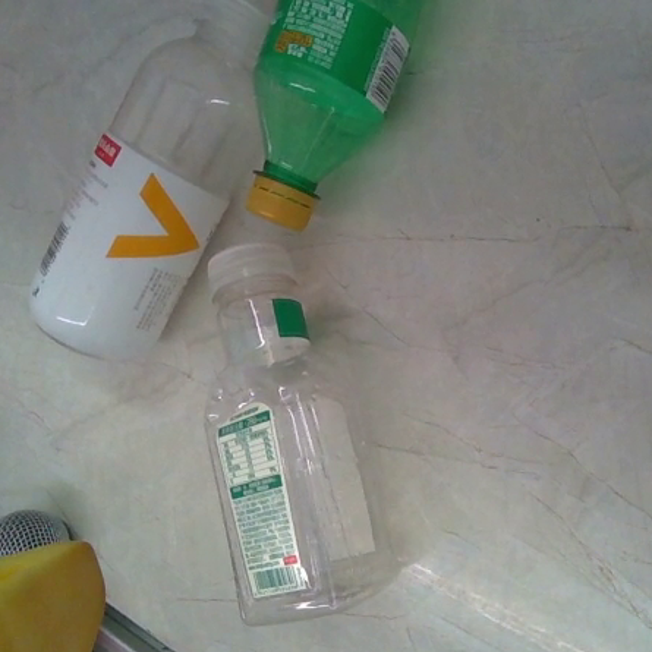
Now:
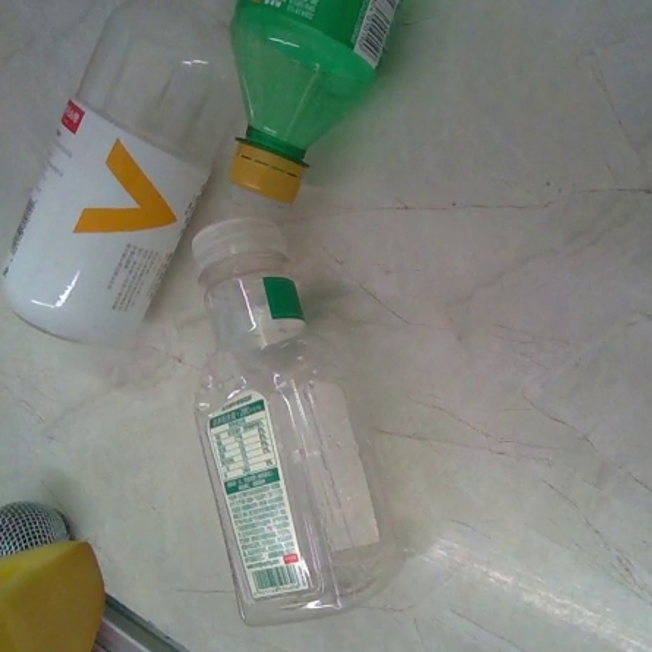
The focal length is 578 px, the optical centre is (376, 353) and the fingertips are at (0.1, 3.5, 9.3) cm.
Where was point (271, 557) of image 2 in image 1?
[271, 559]
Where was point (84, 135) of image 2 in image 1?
[119, 168]
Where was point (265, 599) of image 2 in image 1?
[265, 599]
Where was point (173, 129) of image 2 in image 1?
[197, 162]
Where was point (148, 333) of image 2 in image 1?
[161, 350]
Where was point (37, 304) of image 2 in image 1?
[65, 321]
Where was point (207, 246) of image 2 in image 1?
[221, 269]
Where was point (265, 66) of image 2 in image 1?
[284, 108]
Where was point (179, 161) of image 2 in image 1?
[202, 192]
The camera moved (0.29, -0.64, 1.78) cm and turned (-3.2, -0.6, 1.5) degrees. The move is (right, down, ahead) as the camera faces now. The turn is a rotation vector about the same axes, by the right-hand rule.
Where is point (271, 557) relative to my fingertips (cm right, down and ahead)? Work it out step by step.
Same point in image 1: (271, 559)
Lens distortion: small
With the camera's turn undone = (271, 559) rotated by (3.2, 0.6, -1.5) degrees = (284, 525)
Parallax in y = 525 - 557 = -32 px
Pixels from centre = 525 - 353 = 172 px
Depth = (focal length * move down - pixels from centre * move ahead) / parallax = (578 * (-0.64) - 172 * 1.78) / (-32) = (-369.92 - 306.16) / (-32) = -676.08 / (-32) = 21.1 cm
Right of the camera = (x - centre x) * depth / focal length = (271 - 376) * 21.1 / 578 = -3.8 cm
Down from the camera = (y - centre y) * depth / focal length = (557 - 353) * 21.1 / 578 = 7.4 cm
Offset = (right, down, depth) - fingertips = (-3.8, 7.4, 21.1) - (0.1, 3.5, 9.3) = (-3.9, 3.9, 11.8) cm
Would the fingertips close on that exact spot? no
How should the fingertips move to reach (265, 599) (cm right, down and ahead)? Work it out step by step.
Same point in image 1: (265, 599)
Lens distortion: small
With the camera's turn undone = (265, 599) rotated by (3.2, 0.6, -1.5) degrees = (280, 564)
Parallax in y = 564 - 599 = -35 px
Pixels from centre = 564 - 353 = 211 px
Depth = (focal length * move down - pixels from centre * move ahead) / parallax = (578 * (-0.64) - 211 * 1.78) / (-35) = (-369.92 - 375.58) / (-35) = -745.5 / (-35) = 21.3 cm
Right of the camera = (x - centre x) * depth / focal length = (265 - 376) * 21.3 / 578 = -4.1 cm
Down from the camera = (y - centre y) * depth / focal length = (599 - 353) * 21.3 / 578 = 9.1 cm
Offset = (right, down, depth) - fingertips = (-4.1, 9.1, 21.3) - (0.1, 3.5, 9.3) = (-4.2, 5.6, 12.0) cm
Would the fingertips close on that exact spot? no
